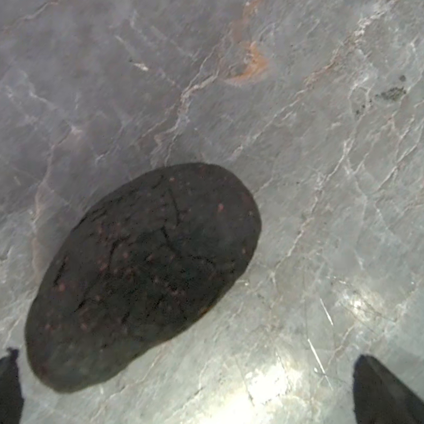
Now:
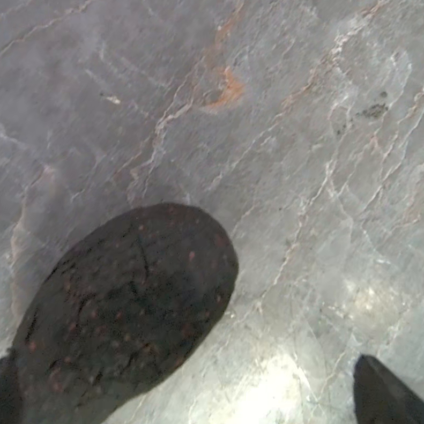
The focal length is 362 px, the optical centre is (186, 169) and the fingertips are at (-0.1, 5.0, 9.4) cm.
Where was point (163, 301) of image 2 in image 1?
[193, 247]
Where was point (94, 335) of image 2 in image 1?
[124, 276]
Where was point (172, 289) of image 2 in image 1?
[202, 236]
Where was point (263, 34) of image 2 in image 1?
[289, 12]
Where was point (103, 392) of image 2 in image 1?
[129, 333]
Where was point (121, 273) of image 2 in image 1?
[153, 218]
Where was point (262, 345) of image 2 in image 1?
[274, 314]
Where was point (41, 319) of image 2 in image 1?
[71, 262]
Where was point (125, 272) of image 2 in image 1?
[157, 218]
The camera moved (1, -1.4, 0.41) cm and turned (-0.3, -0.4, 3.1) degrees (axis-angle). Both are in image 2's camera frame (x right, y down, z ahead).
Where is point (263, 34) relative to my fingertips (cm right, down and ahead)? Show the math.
Match in image 1: (289, 12)
Lens distortion: small
Without the rotation = (289, 12) rotated by (0.3, 0.4, -3.1) degrees = (283, 4)
Disparity in y = 4 − 34 = -30 px
Pixels from centre = 4 − 169 = -165 px
Depth = (focal length × move down − pixels from centre × move ahead) / disparity = (362 × (-1.4) − (-165) × 0.41) / (-30) = (-506.8 − (-67.65)) / (-30) = -439.15 / (-30) = 14.6 cm
Right of the camera ≈ 3.1 cm
Down from the camera ≈ -5.1 cm
Offset = (right, down, depth) − fingertips = (3.1, -5.1, 14.6) − (-0.1, 5.0, 9.4) = (3.2, -10.1, 5.2) cm
Between the fingers? no
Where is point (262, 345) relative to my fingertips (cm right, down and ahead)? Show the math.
Match in image 1: (274, 314)
Lens distortion: small
Without the rotation = (274, 314) rotated by (0.3, 0.4, -3.1) degrees = (284, 307)
Disparity in y = 307 − 345 = -38 px
Pixels from centre = 307 − 169 = 138 px
Depth = (focal length × move down − pixels from centre × move ahead) / disparity = (362 × (-1.4) − 138 × 0.41) / (-38) = (-506.8 − 56.58) / (-38) = -563.38 / (-38) = 14.8 cm
Right of the camera ≈ 3.1 cm
Down from the camera ≈ 6.8 cm
Offset = (right, down, depth) − fingertips = (3.1, 6.8, 14.8) − (-0.1, 5.0, 9.4) = (3.2, 1.8, 5.4) cm
Between the fingers? no
